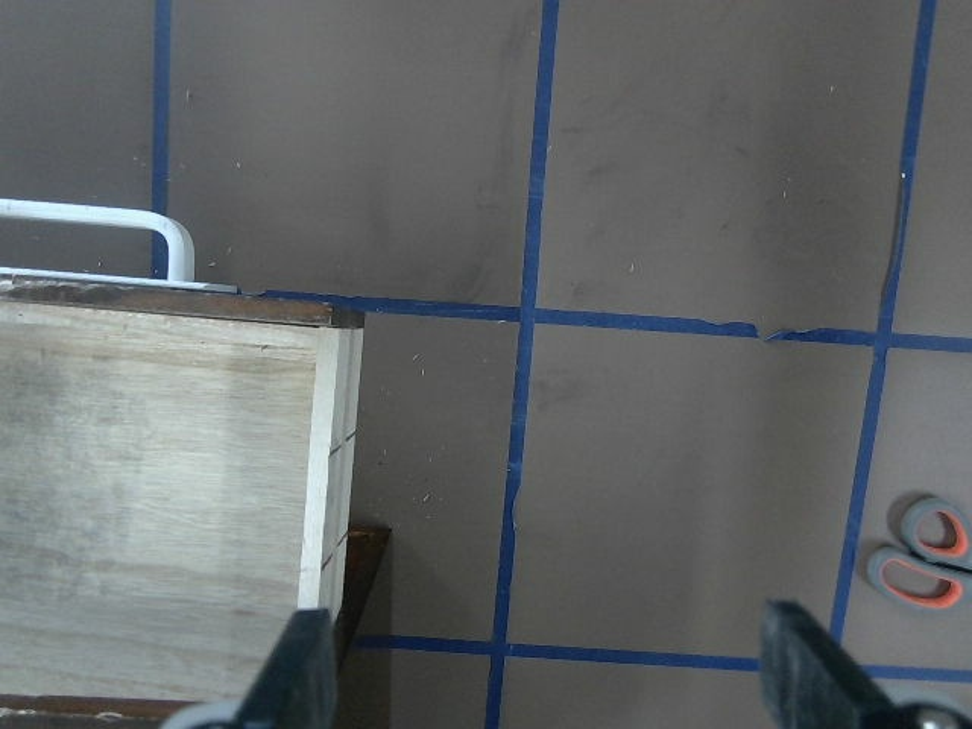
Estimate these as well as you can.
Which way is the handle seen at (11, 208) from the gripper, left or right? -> My answer: left.
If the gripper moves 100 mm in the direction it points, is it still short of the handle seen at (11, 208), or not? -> yes
